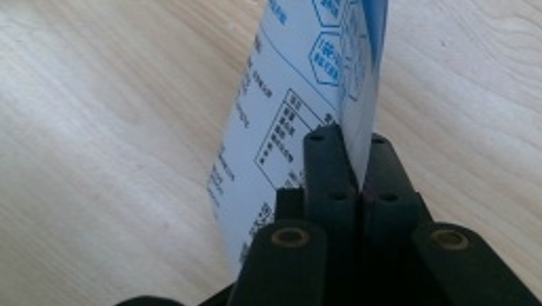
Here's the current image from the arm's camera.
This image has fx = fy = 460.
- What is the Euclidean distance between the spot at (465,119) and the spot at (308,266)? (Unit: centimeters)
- Somewhere around 18.1cm.
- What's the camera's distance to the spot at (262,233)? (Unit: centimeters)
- 7.6cm.
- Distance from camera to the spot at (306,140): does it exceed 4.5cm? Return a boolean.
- true
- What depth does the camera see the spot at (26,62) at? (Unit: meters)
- It's about 0.215m away.
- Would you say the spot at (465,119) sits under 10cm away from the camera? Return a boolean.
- false
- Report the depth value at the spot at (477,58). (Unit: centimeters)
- About 21.6cm from the camera.
